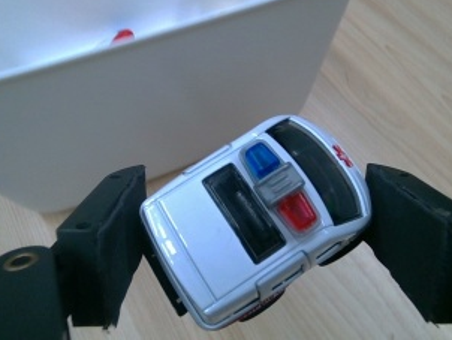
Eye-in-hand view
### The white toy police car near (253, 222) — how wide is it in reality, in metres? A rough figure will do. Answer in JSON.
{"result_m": 0.04}

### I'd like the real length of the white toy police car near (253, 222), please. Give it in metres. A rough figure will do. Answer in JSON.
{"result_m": 0.05}

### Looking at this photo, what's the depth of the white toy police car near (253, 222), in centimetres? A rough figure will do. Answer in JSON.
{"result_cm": 8}

